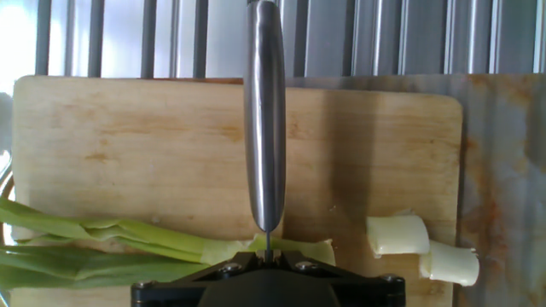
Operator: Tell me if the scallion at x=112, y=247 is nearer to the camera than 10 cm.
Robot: no
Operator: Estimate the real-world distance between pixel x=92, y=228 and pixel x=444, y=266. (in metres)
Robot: The distance is about 0.255 m.
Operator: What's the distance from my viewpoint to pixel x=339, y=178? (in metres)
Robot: About 0.298 m from the camera.
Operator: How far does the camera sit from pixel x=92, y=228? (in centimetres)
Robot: The camera is 27.2 cm from pixel x=92, y=228.
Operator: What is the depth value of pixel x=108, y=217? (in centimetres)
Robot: Roughly 28.4 cm.
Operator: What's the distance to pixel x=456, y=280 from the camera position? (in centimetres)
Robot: It's about 29.0 cm away.
